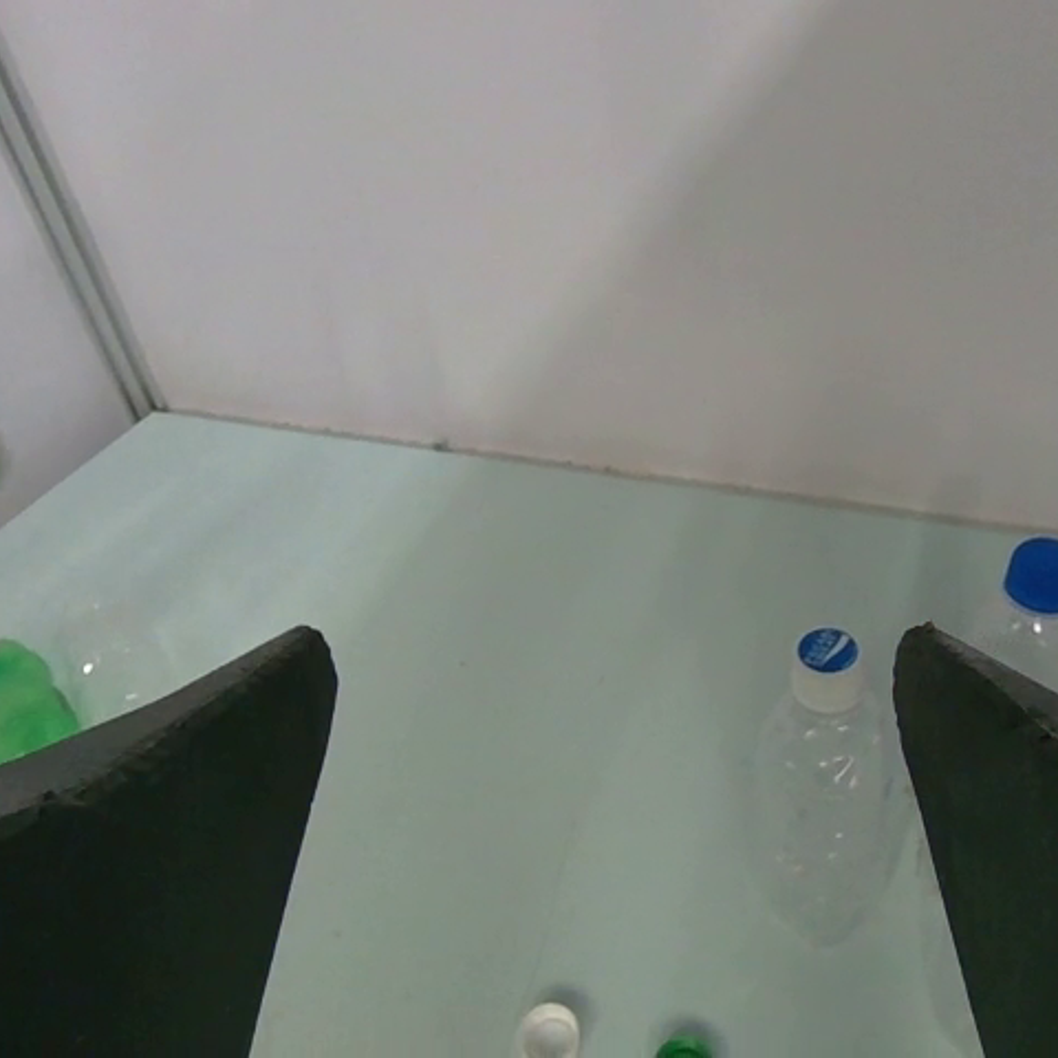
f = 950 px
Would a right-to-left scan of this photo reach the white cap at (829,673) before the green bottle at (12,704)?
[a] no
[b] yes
[b]
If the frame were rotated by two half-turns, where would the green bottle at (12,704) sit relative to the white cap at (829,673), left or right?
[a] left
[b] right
[a]
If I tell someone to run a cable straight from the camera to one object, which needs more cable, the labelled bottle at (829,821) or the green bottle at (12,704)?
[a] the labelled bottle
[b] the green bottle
[b]
